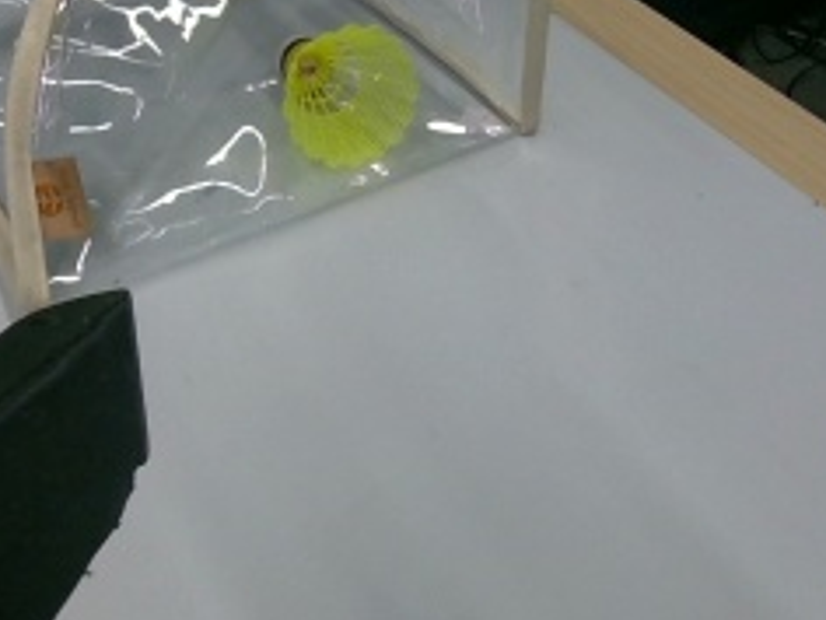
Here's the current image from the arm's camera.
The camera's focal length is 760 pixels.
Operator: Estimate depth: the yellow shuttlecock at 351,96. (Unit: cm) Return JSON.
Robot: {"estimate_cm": 35.7}
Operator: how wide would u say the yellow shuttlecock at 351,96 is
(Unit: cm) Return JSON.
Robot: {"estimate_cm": 6.5}
